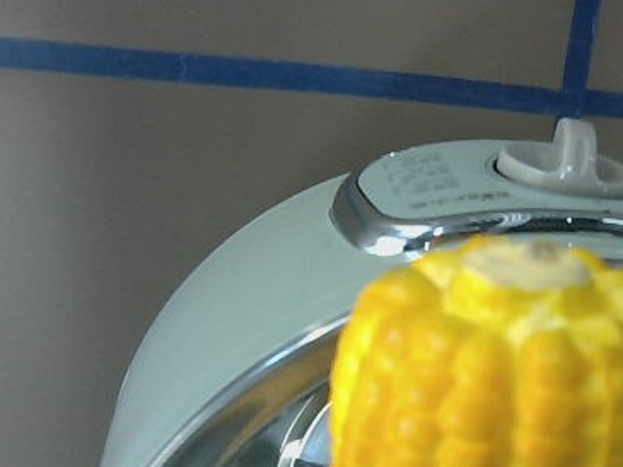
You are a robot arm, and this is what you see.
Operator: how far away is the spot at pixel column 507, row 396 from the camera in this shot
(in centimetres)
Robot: 9.3 cm
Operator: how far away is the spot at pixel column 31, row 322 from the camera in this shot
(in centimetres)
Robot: 30.9 cm
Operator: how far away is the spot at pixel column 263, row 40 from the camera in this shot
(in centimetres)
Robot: 28.5 cm
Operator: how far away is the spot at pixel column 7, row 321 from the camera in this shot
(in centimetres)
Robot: 30.8 cm
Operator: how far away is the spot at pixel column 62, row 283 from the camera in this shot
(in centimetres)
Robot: 30.5 cm
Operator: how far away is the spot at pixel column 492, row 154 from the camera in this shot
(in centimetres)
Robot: 22.9 cm
